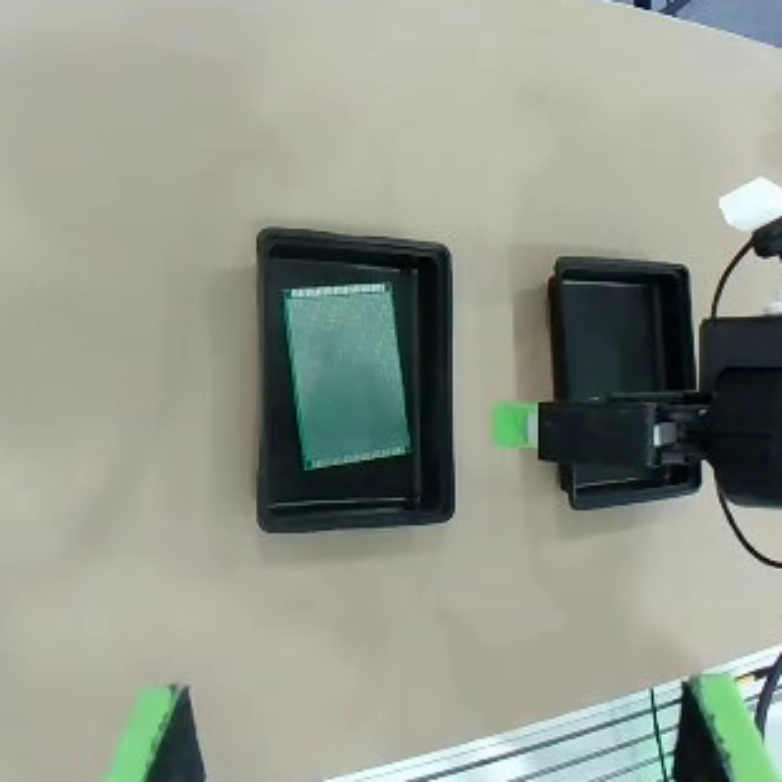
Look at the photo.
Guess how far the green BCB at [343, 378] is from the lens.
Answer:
around 0.61 meters
